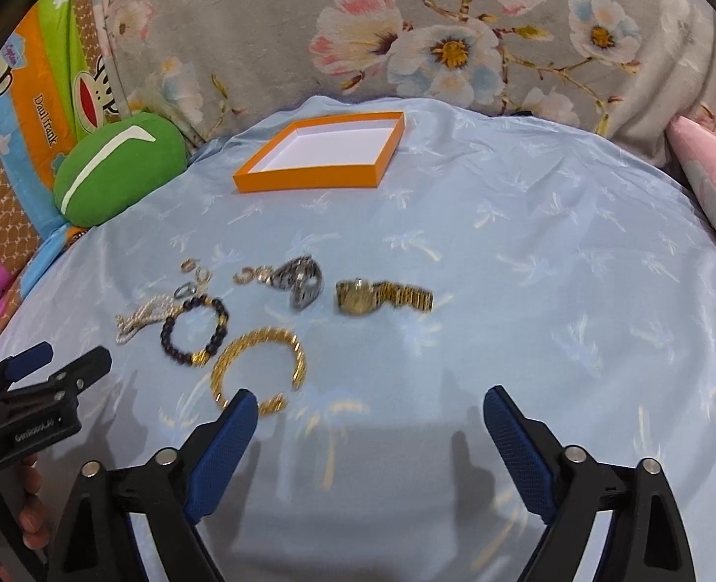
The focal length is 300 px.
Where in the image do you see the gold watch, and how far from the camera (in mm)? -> column 382, row 295, 196 mm
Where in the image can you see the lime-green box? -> I don't see the lime-green box anywhere in the frame.
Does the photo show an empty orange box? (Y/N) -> Y
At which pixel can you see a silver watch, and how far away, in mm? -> column 301, row 280, 199 mm
